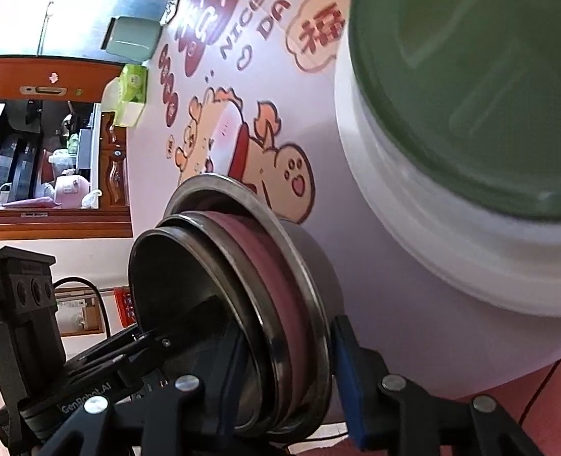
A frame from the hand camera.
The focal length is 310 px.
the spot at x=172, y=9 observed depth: 54.1 centimeters
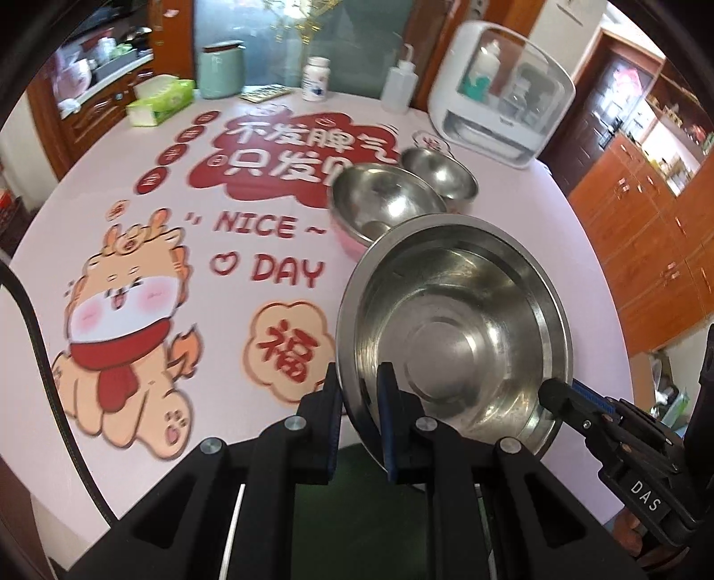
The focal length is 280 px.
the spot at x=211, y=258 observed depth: 25.2 centimeters
